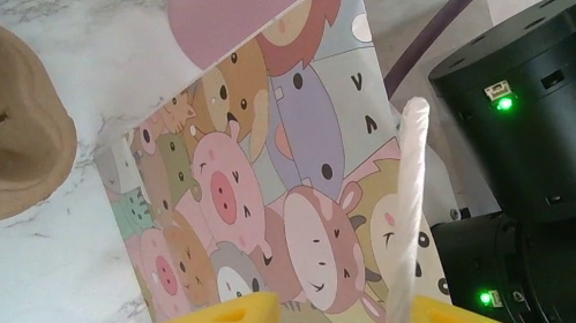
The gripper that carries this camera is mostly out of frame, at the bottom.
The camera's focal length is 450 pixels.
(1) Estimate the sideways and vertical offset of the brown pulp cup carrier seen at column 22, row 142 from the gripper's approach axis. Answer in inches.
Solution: 7.1 left, 1.4 down
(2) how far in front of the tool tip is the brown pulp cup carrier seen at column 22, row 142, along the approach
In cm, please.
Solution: 15.8
